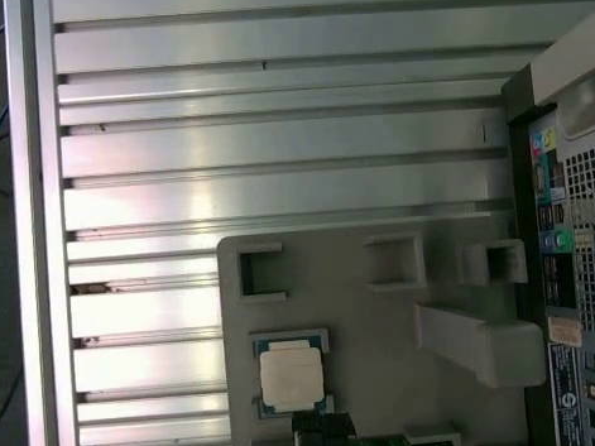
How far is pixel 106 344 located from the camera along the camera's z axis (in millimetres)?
364

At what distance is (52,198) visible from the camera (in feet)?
1.202

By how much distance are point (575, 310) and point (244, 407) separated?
0.233 meters

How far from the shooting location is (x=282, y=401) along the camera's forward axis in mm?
342

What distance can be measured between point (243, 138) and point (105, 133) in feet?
0.338

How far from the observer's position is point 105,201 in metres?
0.369

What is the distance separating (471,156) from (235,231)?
18.8 cm

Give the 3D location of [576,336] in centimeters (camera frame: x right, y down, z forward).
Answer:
(18.1, 7.4, 32.1)

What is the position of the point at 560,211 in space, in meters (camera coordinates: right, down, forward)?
(0.175, -0.007, 0.333)

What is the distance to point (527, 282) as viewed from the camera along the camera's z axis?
14.24 inches

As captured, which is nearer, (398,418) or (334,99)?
(398,418)

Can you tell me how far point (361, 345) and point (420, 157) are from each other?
0.484ft

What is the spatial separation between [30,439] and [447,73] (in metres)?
0.411

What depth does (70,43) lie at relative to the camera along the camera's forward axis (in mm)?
377

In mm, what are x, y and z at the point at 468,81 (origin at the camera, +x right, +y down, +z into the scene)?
(130, -108, 386)

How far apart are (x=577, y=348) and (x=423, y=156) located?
0.169 m

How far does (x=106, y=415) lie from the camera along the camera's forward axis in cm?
35.7

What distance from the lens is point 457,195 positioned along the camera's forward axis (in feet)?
1.246

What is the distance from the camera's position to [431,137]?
38.2cm
